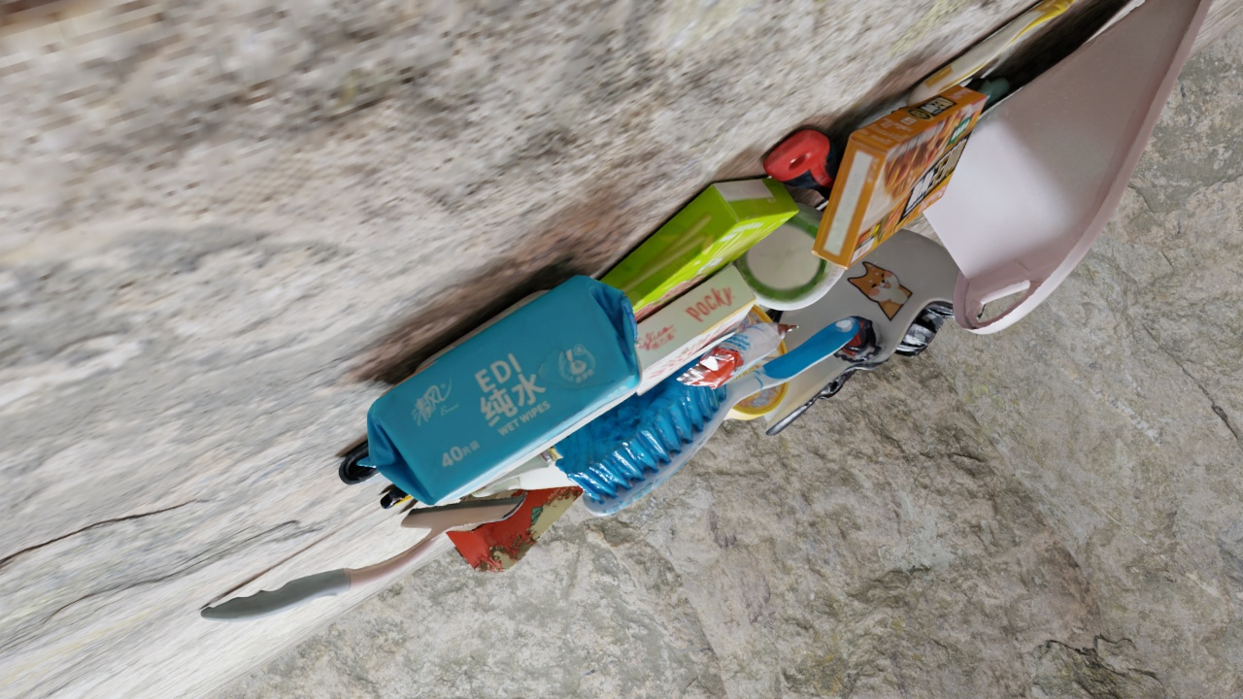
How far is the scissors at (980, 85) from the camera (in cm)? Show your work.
Edge pixels: (813, 189), (1000, 76)
Real size across the view ≈ 16.7 cm
Size in the image = √((1000 − 813)² + (189 − 76)²) = 218 px
Focal length ≈ 890 px
Depth = focal length × real size / size in the image = 890 × 16.7 / 218 = 68.2 cm
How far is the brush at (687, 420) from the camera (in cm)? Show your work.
Edge pixels: (583, 498), (861, 318)
Real size across the view ≈ 26.9 cm
Size in the image = √((861 − 583)² + (498 − 318)²) = 331 px
Depth = focal length × real size / size in the image = 890 × 26.9 / 331 = 72.3 cm
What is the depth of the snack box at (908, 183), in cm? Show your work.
Edge pixels: (927, 99), (849, 267)
Real size across the view ≈ 11.2 cm
Size in the image = √((927 − 849)² + (267 − 99)²) = 185 px
Depth = focal length × real size / size in the image = 890 × 11.2 / 185 = 53.9 cm
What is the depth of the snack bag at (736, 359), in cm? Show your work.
Edge pixels: (690, 385), (781, 323)
Real size across the view ≈ 7.6 cm
Size in the image = √((781 − 690)² + (385 − 323)²) = 110 px
Depth = focal length × real size / size in the image = 890 × 7.6 / 110 = 61.5 cm
